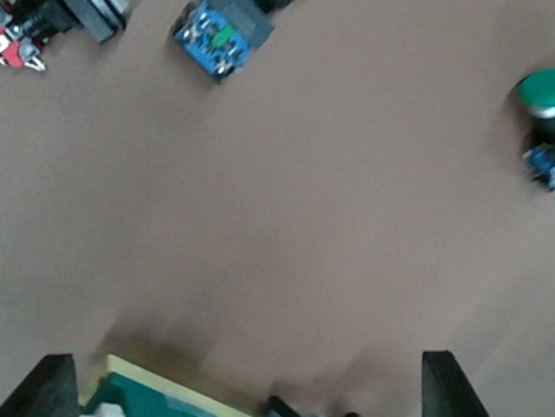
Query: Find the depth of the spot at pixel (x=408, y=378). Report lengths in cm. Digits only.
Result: 44.3
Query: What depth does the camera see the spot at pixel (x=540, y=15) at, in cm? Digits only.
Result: 34.3
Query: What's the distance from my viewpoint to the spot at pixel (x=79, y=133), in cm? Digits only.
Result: 30.4
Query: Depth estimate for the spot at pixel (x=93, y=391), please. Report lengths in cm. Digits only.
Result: 35.9
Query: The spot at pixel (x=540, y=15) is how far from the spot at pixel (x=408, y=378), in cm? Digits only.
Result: 26.8
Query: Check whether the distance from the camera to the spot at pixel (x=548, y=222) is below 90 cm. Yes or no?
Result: Yes
